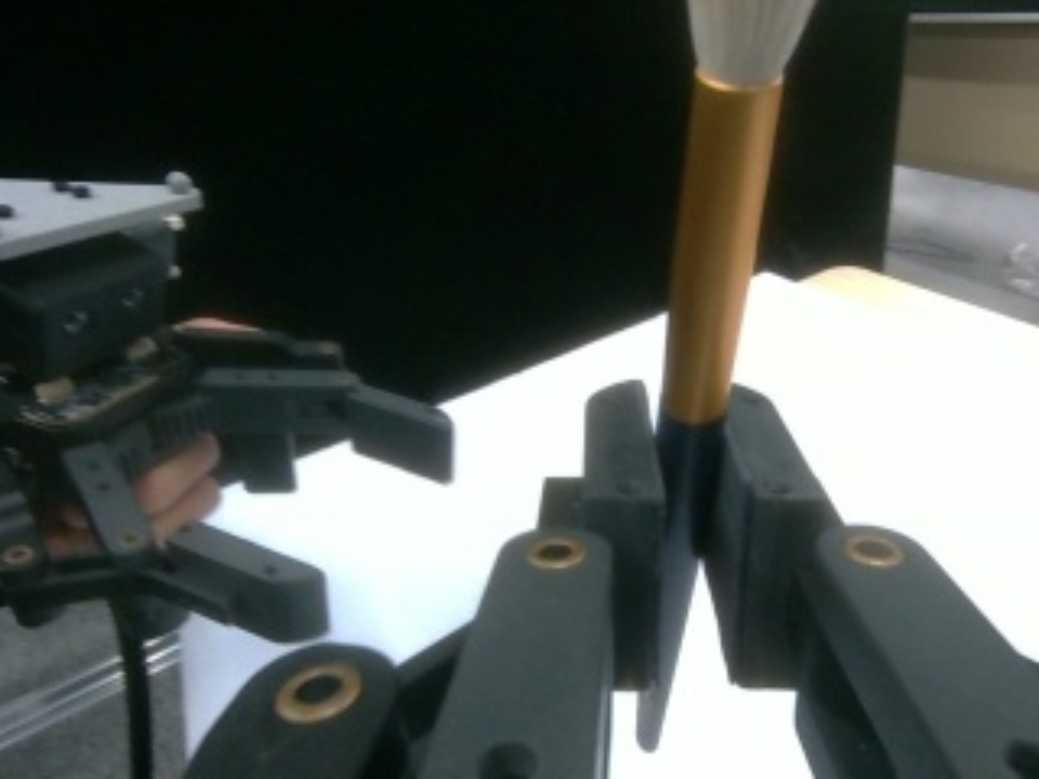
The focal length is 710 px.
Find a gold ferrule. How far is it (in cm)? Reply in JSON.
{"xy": [735, 121], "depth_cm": 6.9}
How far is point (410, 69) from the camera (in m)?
0.930
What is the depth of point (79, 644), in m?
1.280
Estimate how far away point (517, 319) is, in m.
1.166
